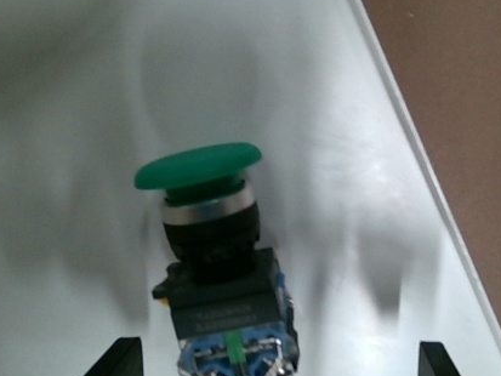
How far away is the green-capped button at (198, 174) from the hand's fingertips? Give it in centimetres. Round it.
My estimate: 7 centimetres.
